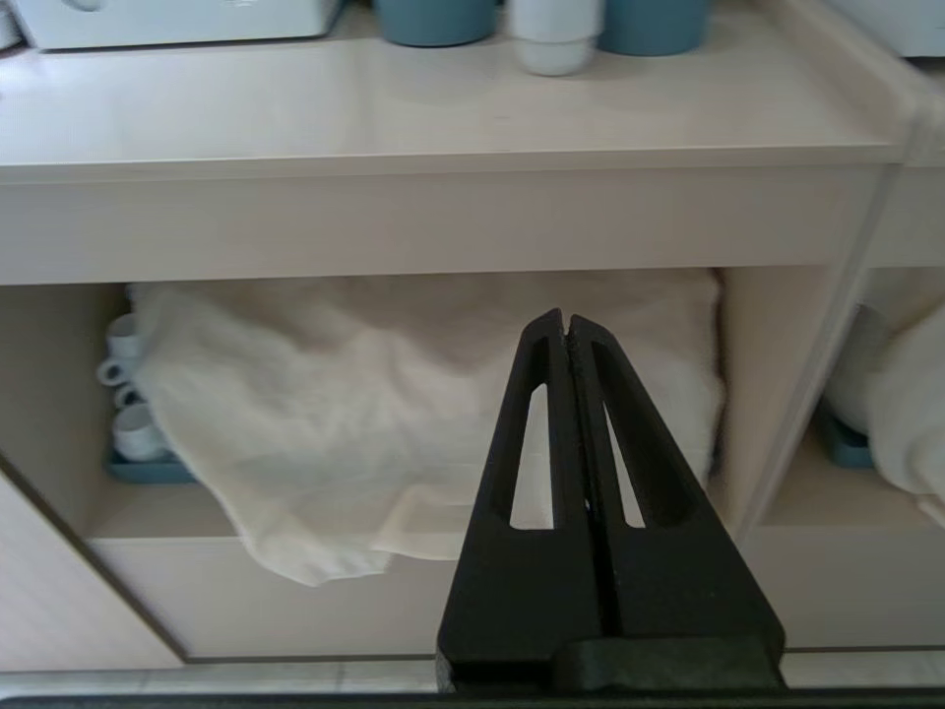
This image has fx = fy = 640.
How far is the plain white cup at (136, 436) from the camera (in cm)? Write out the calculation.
Real span ≈ 7.2 cm
Endpoints: (123, 409), (148, 460)
Span in the image = sqrt((148 - 123)^2 + (460 - 409)^2) = 57 px
Distance = focal length * real span / span in the image = 640 * 7.2 / 57 = 80.8 cm
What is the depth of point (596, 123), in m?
0.47
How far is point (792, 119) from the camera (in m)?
0.47
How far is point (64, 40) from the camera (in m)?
0.60
